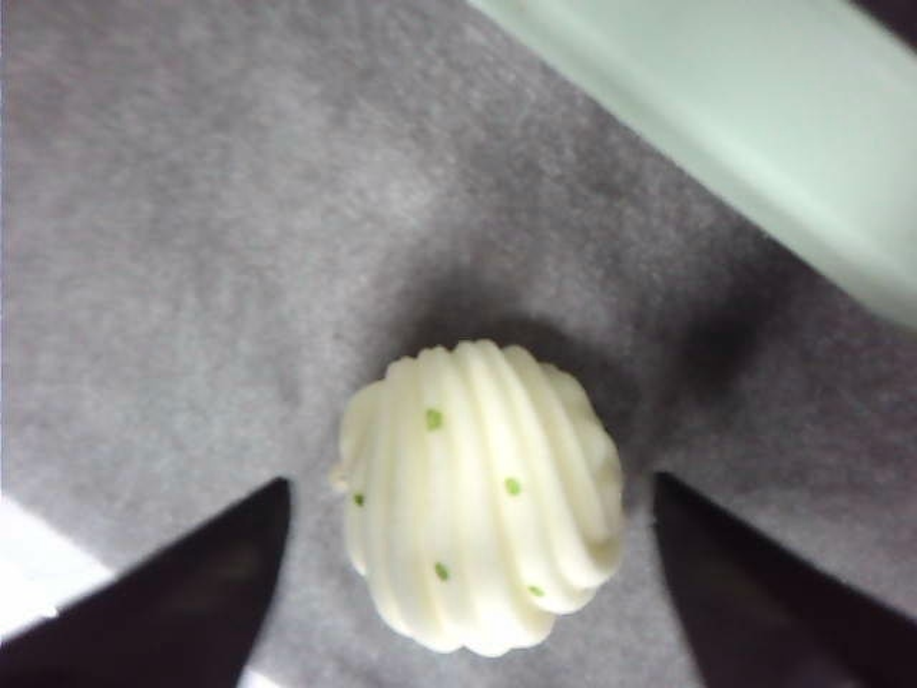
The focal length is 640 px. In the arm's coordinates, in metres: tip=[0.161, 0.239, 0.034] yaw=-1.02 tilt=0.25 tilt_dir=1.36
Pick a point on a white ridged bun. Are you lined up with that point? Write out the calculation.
White ridged bun: at (480, 495)
Spot straight below the gripper: (475, 497)
Gap right in the image ≈ 0.004 m
Gap up in the image ≈ 0.009 m
Image right, in the arm's axes = (cos(yaw), sin(yaw)) = (cos(-1.02), sin(-1.02)) = (0.523, -0.852)
Image up, in the arm's axes = (-sin(yaw), cos(yaw)) = (0.852, 0.523)
Move = gap right × image right + gap up × image up = 0.004 × (0.523, -0.852) + 0.009 × (0.852, 0.523) = (0.010, 0.001) m
Goal = tip + move = (0.161, 0.239) + (0.010, 0.001) = (0.171, 0.240) m
Distance to move = √(0.010² + 0.001²) = 0.010 m
Lined up (within 0.02 m)? 0.010 < 0.02, so yes
